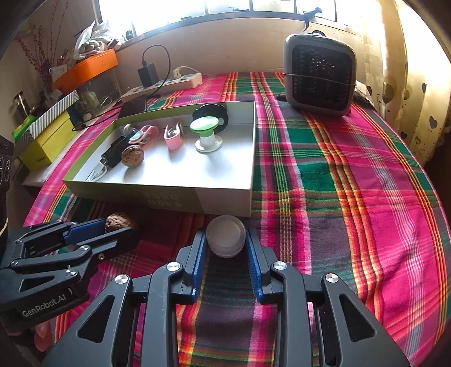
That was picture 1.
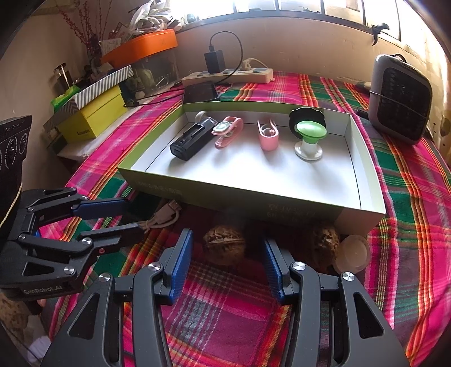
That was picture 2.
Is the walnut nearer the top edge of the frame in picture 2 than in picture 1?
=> no
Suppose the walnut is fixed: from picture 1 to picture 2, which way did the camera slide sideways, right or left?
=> left
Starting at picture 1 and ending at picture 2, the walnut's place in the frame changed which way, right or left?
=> right
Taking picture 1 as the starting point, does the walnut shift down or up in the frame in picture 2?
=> down
